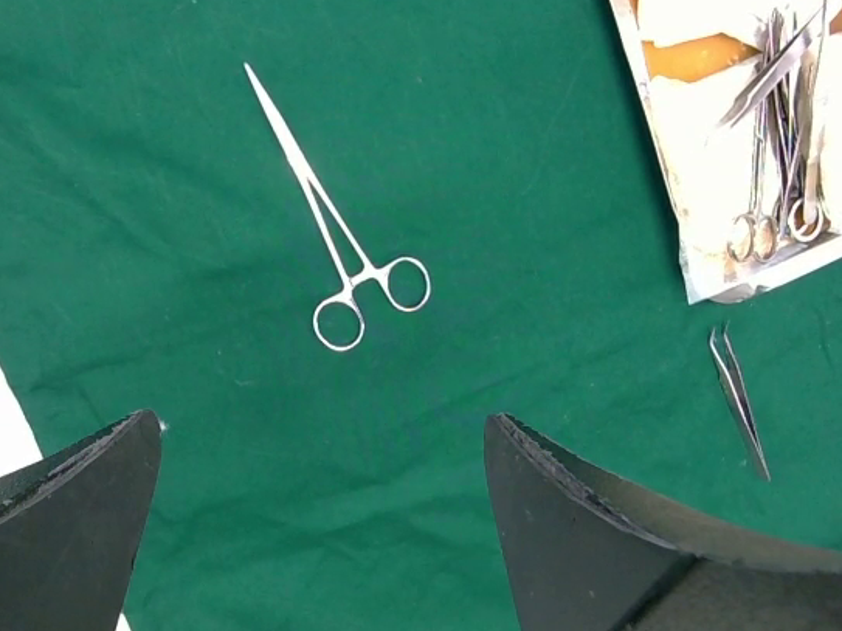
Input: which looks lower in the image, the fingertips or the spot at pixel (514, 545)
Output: The spot at pixel (514, 545) is lower in the image.
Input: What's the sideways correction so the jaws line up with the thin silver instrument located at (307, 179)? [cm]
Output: In the left-right direction, the thin silver instrument located at (307, 179) is displaced from the claw by 1.8 cm left.
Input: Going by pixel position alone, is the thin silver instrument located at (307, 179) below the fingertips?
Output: No.
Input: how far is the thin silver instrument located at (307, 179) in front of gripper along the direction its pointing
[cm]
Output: In the pointing direction, the distance still to close between the jaws and the thin silver instrument located at (307, 179) is 19.8 cm.
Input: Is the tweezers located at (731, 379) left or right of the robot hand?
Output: To grasp the tweezers located at (731, 379), the jaws have to slide right.
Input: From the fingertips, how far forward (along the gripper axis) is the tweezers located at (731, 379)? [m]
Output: To be level with the tweezers located at (731, 379), the gripper must still advance 0.160 m.
